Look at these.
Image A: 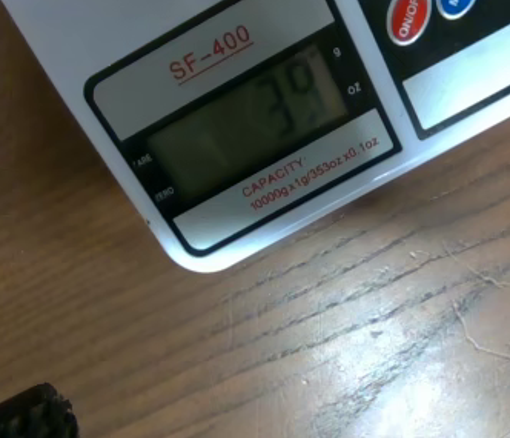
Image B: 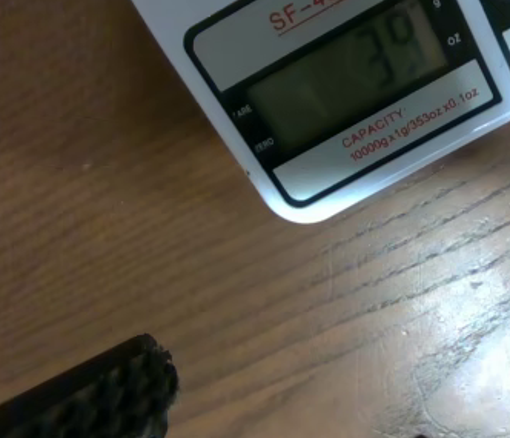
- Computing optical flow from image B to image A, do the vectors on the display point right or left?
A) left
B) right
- A)
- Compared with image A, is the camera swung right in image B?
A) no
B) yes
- A)
